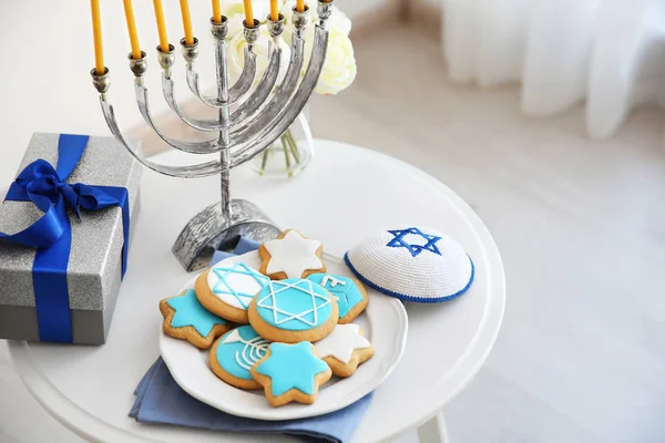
I want to know how far the star of david cookie at pixel <293, 311> is from the camera. Answer: 1.29 metres
Estimate how far from the lens the white star cookie at pixel <290, 256> is. Answer: 1.39 metres
The glass vase at pixel <287, 152> and the white ceramic plate at pixel <330, 393>: distance? Answer: 0.41 metres
Has the glass vase got more than 3 metres of space between it and the camera? Answer: nope
How far does the camera sit from pixel <297, 164>? Answer: 1.58 metres
What's the distance from my viewpoint to the blue star cookie at pixel <290, 373>? Answer: 1.24 metres
Depth estimate for the white ceramic plate, please. Answer: 1.25 metres
